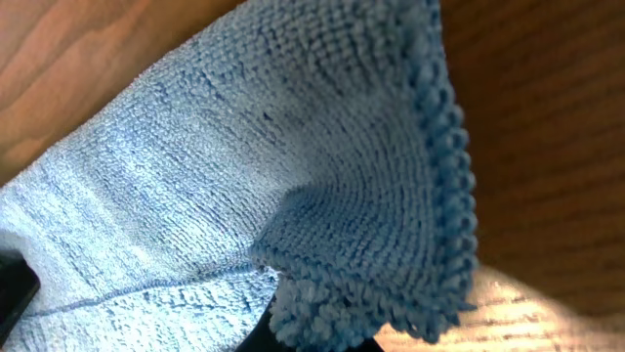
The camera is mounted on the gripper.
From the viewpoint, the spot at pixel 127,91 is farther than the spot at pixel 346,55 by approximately 1.4 in.
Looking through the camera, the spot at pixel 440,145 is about 2.5 in away.
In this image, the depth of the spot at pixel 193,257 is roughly 4.6 in.
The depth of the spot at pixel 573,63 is 2.1 in.
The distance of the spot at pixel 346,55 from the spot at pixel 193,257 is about 3.6 in.
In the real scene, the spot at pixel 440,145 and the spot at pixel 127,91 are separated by 3.8 in, point to point.
